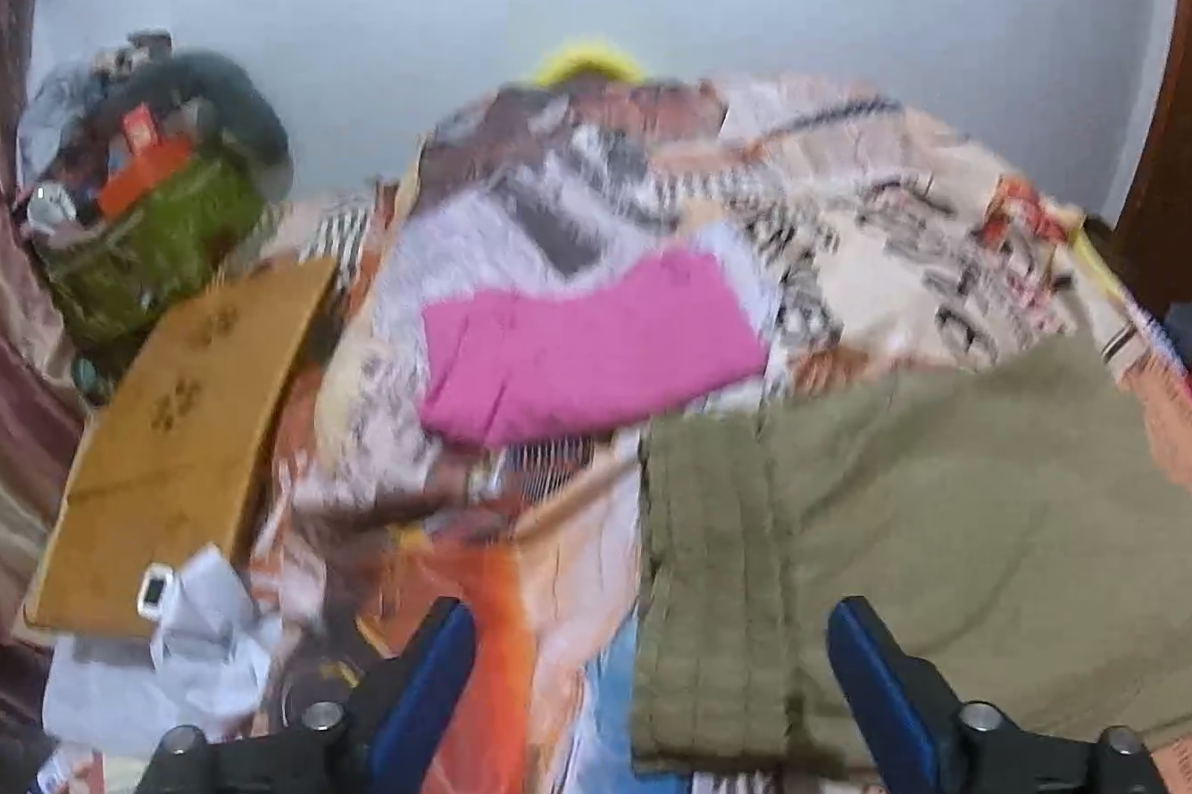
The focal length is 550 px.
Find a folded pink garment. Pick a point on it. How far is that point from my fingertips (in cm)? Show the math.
Where the fingertips would meet: at (651, 605), depth ≈ 13.1 cm
Folded pink garment: at (585, 351), depth ≈ 40.4 cm
Ahead = object depth - fingertip depth = 40.4 - 13.1 = 27.3 cm
Right of the fingertips ≈ -5.0 cm
Down from the fingertips ≈ -11.8 cm
Total distance = √(ahead² + right² + down²) = √(27.3² + (-5.0)² + (-11.8)²) = 30.2 cm
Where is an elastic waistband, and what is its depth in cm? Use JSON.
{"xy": [712, 601], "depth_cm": 19.3}
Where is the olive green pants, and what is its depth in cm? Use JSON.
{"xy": [942, 548], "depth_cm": 18.8}
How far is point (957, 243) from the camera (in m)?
0.422
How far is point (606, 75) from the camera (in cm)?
116.0
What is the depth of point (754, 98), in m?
0.613
